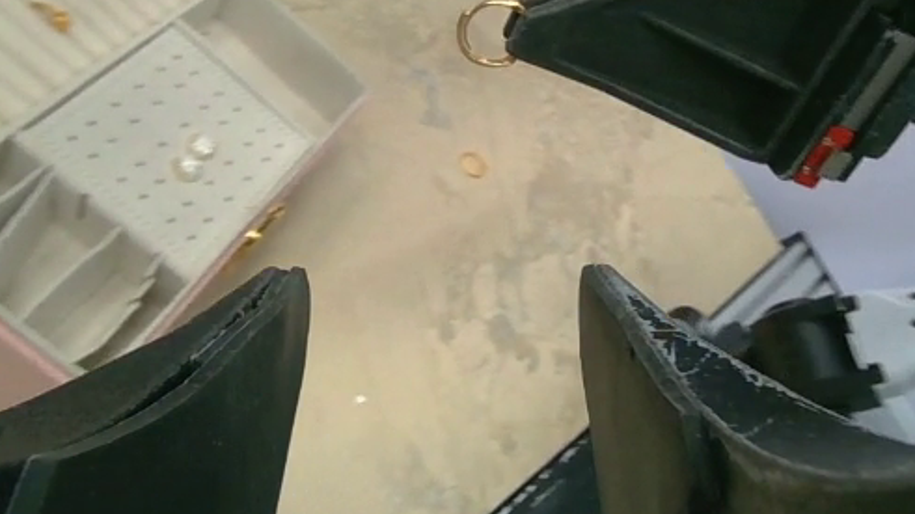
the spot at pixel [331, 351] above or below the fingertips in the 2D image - Below.
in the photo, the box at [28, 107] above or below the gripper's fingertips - Above.
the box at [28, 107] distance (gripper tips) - 28.7 cm.
